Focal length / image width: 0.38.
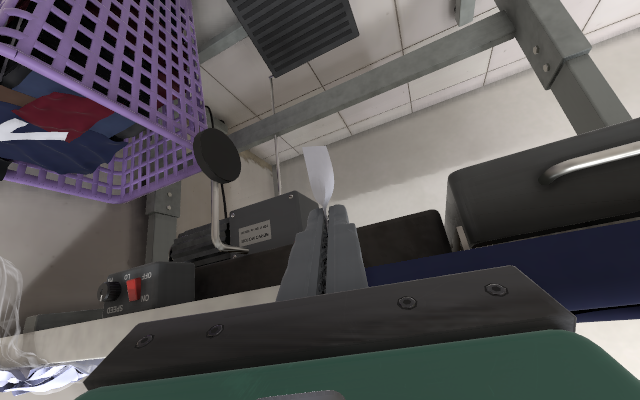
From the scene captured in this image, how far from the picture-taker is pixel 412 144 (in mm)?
1183

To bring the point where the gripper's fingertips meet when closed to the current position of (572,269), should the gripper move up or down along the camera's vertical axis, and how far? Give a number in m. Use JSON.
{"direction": "down", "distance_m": 0.022}

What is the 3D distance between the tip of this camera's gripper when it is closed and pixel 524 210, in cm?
14.1

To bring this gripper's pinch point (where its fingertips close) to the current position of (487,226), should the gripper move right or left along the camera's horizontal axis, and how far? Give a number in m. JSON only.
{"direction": "right", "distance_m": 0.119}

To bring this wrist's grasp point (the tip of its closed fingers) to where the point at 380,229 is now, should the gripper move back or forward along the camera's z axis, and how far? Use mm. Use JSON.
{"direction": "forward", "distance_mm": 125}

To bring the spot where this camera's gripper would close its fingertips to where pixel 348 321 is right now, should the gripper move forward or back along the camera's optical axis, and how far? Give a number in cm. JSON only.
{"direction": "back", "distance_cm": 12.3}

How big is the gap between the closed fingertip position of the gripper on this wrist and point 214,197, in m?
0.225

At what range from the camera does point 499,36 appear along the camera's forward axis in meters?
0.495

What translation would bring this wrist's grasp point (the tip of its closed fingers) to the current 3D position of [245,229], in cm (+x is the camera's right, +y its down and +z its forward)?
(-14.6, 3.9, 30.0)

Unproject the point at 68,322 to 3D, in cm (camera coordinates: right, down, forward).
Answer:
(-45.8, 22.3, 47.5)

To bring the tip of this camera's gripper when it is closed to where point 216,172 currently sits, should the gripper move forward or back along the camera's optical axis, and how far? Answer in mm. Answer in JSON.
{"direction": "forward", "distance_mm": 164}

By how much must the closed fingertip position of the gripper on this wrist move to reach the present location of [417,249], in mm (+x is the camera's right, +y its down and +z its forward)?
(100, 39, 102)

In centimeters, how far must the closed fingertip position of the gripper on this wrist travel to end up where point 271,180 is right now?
129.1

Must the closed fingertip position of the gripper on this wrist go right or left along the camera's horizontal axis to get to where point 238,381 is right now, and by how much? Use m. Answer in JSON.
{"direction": "left", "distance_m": 0.024}

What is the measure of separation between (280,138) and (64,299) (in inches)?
37.04

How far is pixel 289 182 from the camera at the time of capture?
1408 millimetres

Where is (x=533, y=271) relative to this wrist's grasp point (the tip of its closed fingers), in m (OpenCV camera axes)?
(0.114, 0.025, -0.037)

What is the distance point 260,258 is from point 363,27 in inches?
30.18

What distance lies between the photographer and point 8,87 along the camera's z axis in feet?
1.097
